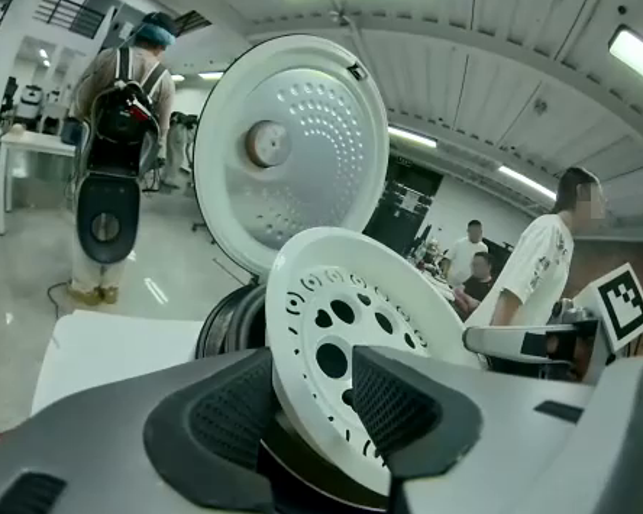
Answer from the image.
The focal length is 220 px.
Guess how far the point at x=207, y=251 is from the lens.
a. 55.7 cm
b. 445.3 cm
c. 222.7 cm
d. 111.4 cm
c
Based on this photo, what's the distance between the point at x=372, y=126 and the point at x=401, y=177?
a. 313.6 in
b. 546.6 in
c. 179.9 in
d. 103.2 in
c
